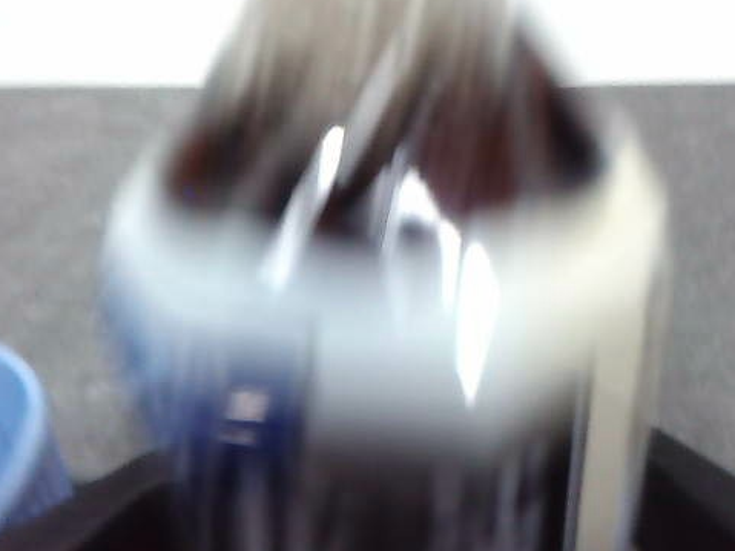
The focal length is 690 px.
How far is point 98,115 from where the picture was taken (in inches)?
23.18

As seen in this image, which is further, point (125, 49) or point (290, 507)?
point (125, 49)

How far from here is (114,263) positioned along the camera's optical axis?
39.9 cm

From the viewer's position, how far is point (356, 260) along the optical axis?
0.161m

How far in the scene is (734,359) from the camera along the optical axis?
28.3 centimetres

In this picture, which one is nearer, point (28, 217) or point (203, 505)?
point (203, 505)

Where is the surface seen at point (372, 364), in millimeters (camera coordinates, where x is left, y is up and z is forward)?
(-1, -15, 115)

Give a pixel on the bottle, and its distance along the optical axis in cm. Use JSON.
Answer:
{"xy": [390, 287], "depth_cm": 15.6}

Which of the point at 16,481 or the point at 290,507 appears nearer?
the point at 290,507

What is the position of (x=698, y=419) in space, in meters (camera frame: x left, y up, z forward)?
(-0.127, -0.056, 0.259)

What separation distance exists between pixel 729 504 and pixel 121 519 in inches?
3.03

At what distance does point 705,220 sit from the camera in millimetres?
373

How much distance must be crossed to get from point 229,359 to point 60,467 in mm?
60

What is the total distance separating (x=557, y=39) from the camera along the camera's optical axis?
0.524 metres

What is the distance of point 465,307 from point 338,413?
82mm

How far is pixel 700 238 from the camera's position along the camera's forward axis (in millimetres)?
359

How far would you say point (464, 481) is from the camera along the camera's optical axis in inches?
3.29

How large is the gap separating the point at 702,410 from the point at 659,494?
18.7 centimetres
